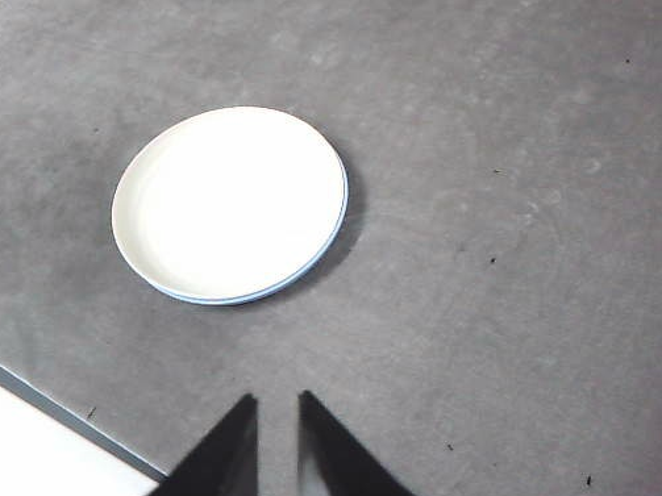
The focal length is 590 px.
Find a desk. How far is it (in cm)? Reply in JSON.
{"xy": [503, 287], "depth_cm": 43.7}
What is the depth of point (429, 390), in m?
0.411
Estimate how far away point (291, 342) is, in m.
0.454
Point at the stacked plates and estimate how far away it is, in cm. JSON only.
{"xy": [228, 201], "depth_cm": 53.4}
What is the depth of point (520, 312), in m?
0.425
